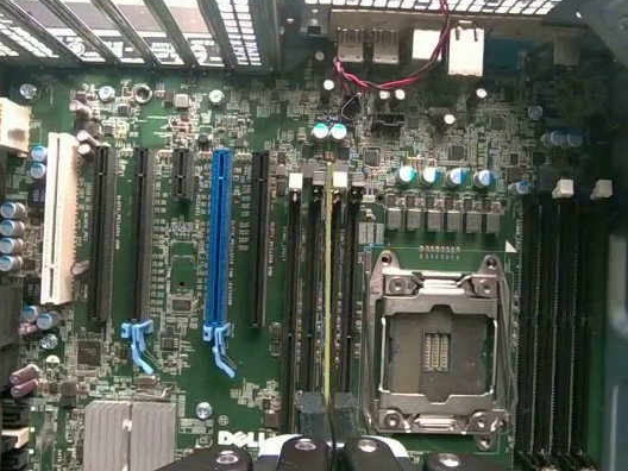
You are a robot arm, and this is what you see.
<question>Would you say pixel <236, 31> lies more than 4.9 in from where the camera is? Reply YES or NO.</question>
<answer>YES</answer>
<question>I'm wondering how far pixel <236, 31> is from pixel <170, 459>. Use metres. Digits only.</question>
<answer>0.210</answer>
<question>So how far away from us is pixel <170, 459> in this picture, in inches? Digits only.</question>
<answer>9.4</answer>
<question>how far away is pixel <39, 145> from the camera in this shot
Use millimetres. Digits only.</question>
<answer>243</answer>
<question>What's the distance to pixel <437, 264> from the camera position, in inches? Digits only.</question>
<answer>9.8</answer>
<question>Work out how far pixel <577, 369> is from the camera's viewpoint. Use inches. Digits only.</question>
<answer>9.8</answer>
